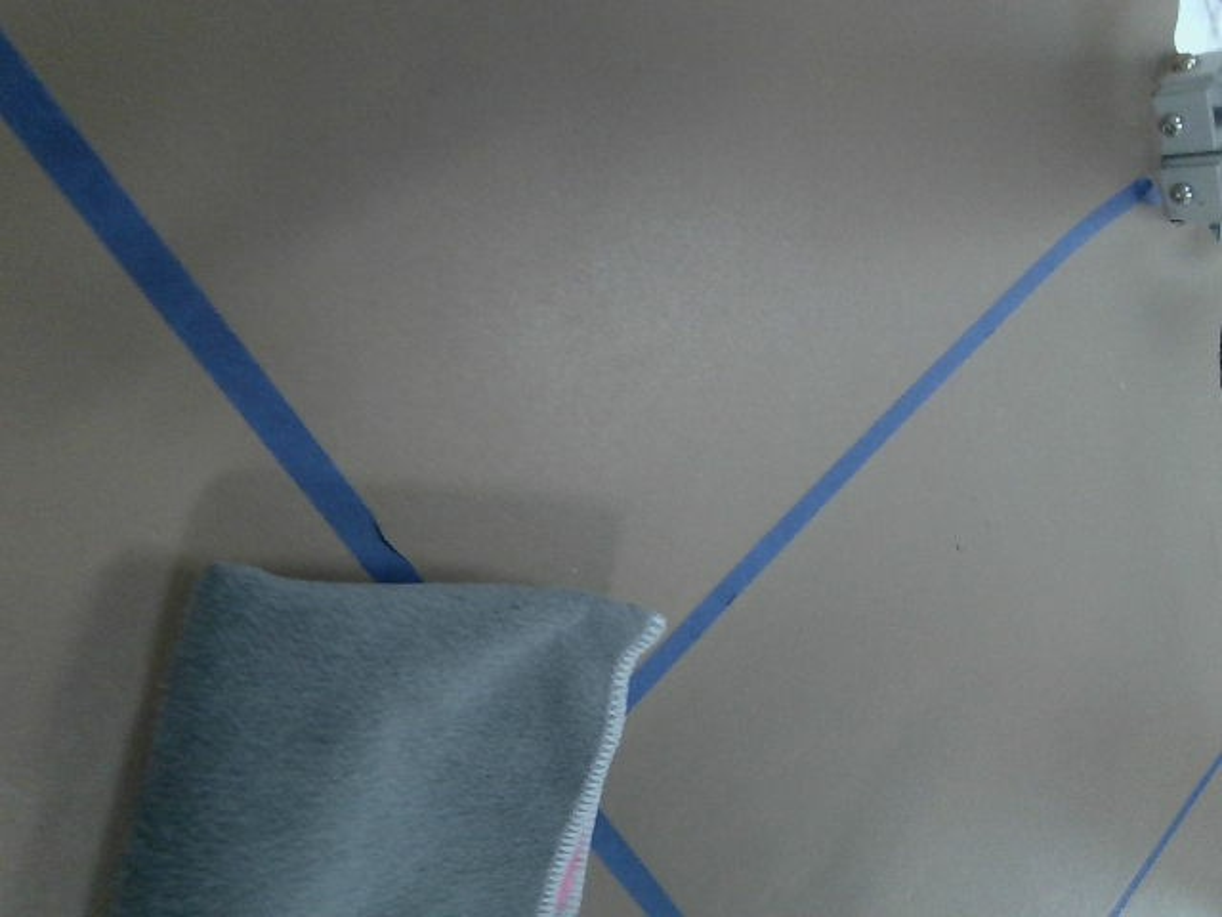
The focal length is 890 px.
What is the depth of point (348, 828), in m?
0.212
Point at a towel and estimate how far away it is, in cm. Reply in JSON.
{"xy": [375, 749], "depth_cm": 21.2}
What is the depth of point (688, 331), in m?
0.273
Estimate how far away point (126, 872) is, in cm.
20.2
